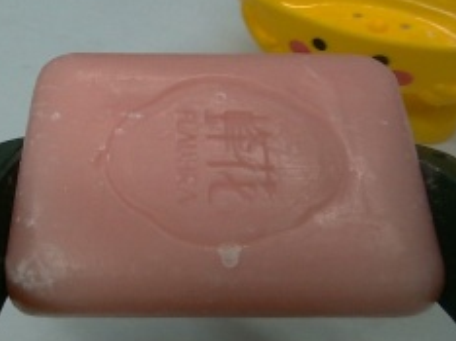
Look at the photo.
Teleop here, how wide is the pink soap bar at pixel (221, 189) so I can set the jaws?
approx. 2.0 inches
